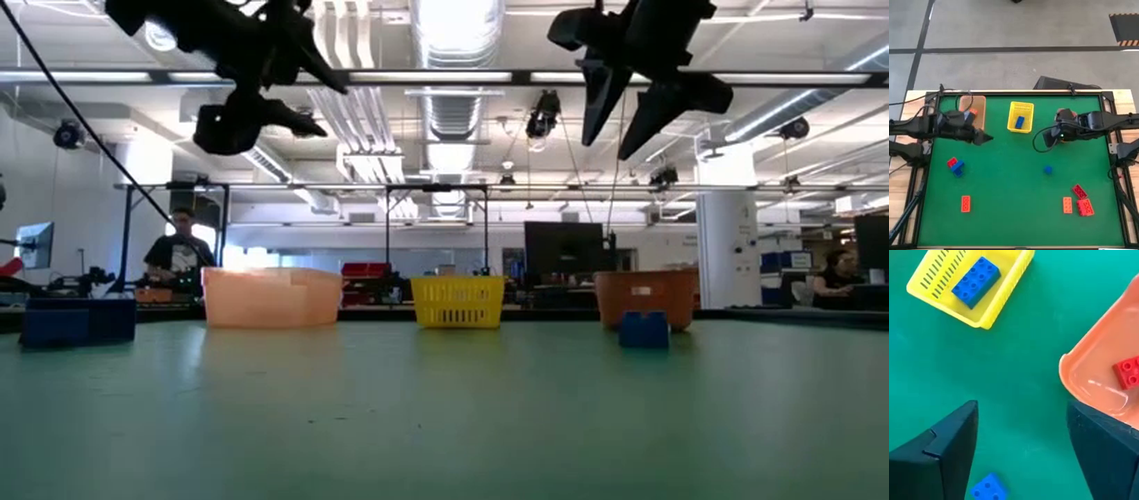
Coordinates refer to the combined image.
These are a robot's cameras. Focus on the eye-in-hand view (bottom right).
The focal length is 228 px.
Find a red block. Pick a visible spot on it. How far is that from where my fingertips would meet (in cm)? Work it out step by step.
Where the fingertips would meet: at (1028, 413), depth ≈ 10.9 cm
Red block: at (1133, 371), depth ≈ 25.4 cm
Ahead = object depth - fingertip depth = 25.4 - 10.9 = 14.5 cm
Right of the fingertips ≈ 13.2 cm
Down from the fingertips ≈ -2.3 cm
Distance = √(ahead² + right² + down²) = √(14.5² + 13.2² + (-2.3)²) = 19.7 cm
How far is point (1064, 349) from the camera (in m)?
0.291
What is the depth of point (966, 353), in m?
0.313
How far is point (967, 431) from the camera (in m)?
0.085
